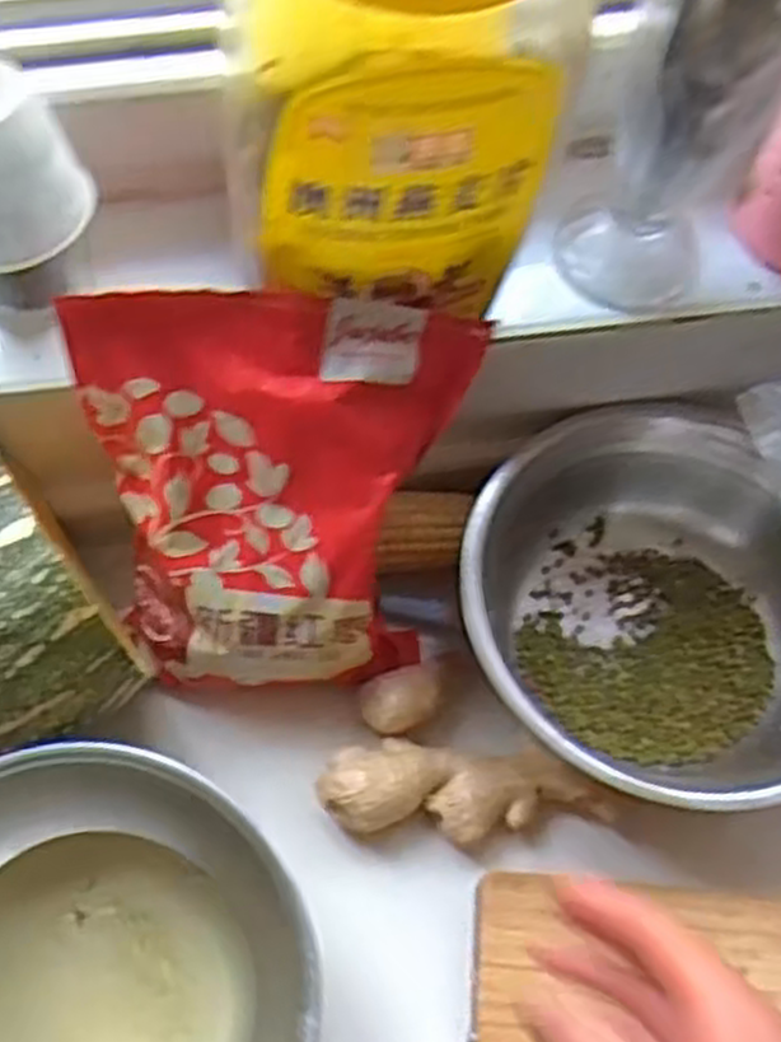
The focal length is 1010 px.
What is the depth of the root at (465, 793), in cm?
55.3
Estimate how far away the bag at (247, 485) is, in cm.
51.6
